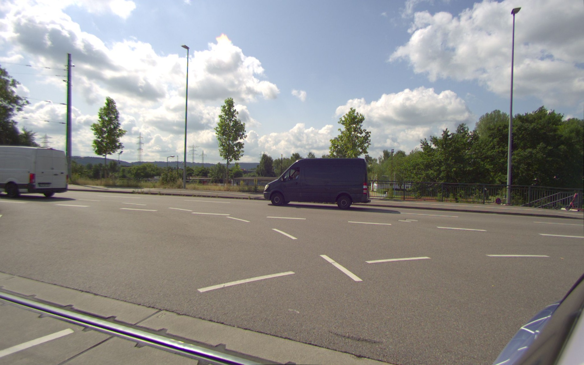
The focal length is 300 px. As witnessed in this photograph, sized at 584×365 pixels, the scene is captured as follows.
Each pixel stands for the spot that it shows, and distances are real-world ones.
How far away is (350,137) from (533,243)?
57.6ft

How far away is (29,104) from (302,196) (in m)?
42.0

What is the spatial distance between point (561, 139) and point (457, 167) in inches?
520

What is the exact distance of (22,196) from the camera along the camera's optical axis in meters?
15.0

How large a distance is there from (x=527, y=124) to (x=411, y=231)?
42839 millimetres

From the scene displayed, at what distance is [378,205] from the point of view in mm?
18339

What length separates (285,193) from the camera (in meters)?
16.8

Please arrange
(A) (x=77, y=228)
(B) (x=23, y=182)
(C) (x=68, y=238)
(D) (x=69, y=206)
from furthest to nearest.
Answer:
(B) (x=23, y=182)
(D) (x=69, y=206)
(A) (x=77, y=228)
(C) (x=68, y=238)

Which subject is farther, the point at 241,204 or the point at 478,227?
the point at 241,204

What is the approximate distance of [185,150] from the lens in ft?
88.0

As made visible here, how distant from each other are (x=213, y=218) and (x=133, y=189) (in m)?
18.0

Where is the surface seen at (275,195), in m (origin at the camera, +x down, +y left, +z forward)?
(0.86, 0.73, 16.83)

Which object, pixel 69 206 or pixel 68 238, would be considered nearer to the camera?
pixel 68 238

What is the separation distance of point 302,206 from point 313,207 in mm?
656

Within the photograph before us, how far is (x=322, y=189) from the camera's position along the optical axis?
52.3 feet

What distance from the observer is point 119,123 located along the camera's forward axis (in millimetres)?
29774

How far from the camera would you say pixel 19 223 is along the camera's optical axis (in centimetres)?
813

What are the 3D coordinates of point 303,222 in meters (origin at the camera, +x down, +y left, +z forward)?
(1.40, -0.50, 10.08)

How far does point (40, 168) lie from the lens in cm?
1481

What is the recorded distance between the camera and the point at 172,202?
16154mm

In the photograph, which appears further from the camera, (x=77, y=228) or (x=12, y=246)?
(x=77, y=228)

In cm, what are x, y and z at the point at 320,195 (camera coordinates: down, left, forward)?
(83, -171, 1598)

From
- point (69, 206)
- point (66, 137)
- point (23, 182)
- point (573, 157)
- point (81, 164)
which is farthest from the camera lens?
point (573, 157)
